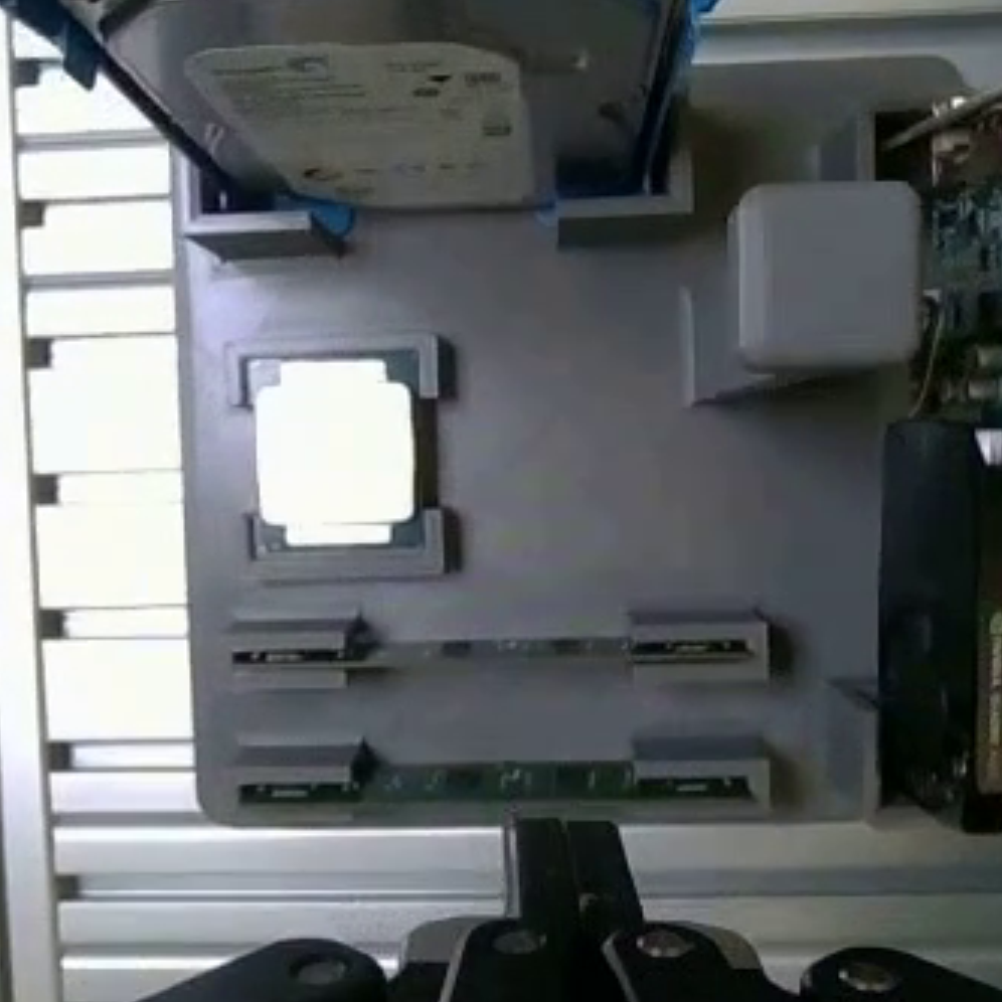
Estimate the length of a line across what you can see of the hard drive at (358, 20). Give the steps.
True span ≈ 11.1 cm
Edges: (40, 30), (710, 9)
Span in the image = √((710 − 40)² + (30 − 9)²) = 670 px
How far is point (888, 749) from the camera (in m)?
0.295
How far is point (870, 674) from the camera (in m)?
0.326
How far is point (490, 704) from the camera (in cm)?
33.4
